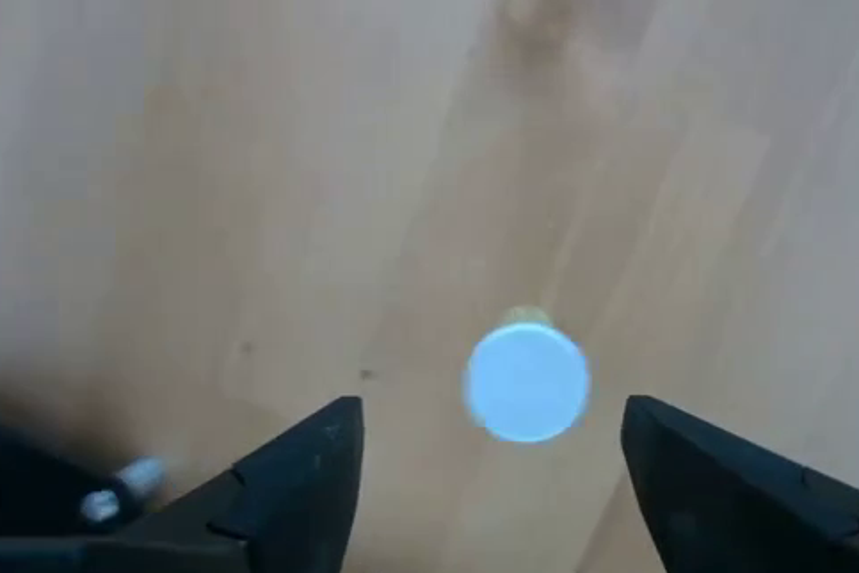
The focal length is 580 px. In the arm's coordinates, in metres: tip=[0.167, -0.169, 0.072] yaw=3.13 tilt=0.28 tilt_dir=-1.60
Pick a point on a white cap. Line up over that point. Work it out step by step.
White cap: at (529, 420)
Going straight down, the gripper lands at: (466, 373)
Offset right in the picture ≈ 0.009 m
Offset up in the picture ≈ -0.001 m
Picture right, in the arm's axes = (cos(yaw), sin(yaw)) = (cos(3.13), sin(3.13)) = (-1.000, 0.012)
Picture up, in the arm's axes = (-sin(yaw), cos(yaw)) = (-0.012, -1.000)
Move = offset right · picture right + offset up · picture up = 0.009 · (-1.000, 0.012) + (-0.001) · (-0.012, -1.000) = (-0.009, 0.001) m
New position = tip + move = (0.167, -0.169) + (-0.009, 0.001) = (0.158, -0.168) m
Distance to move = √((-0.009)² + 0.001²) = 0.009 m
Lined up before moving (within 0.02 m)? 0.009 < 0.02, so yes
